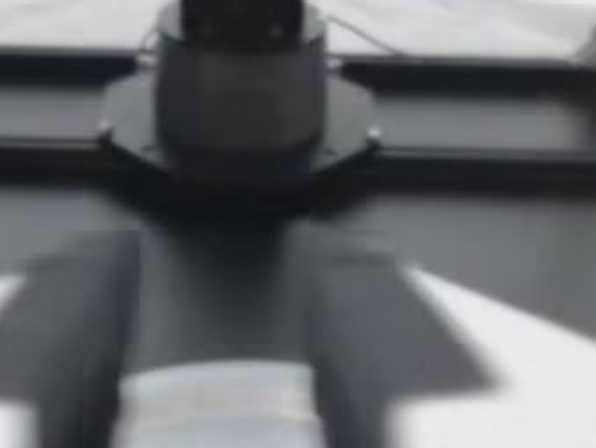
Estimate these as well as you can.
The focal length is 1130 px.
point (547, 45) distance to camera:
1021 millimetres
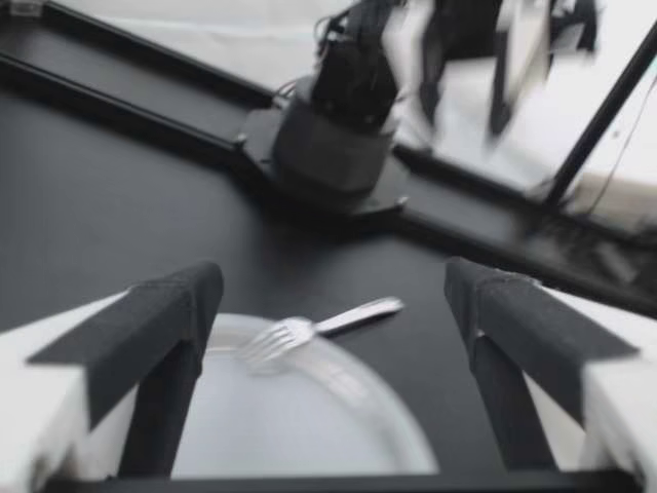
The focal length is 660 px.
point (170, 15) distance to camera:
925 millimetres
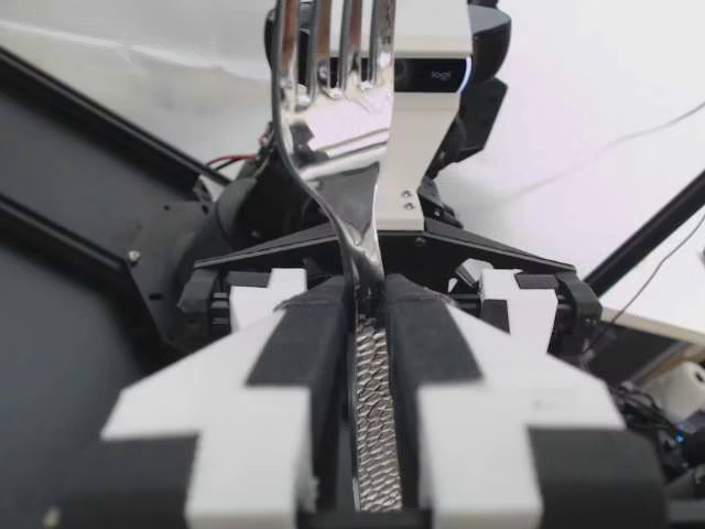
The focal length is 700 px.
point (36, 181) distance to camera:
571 millimetres
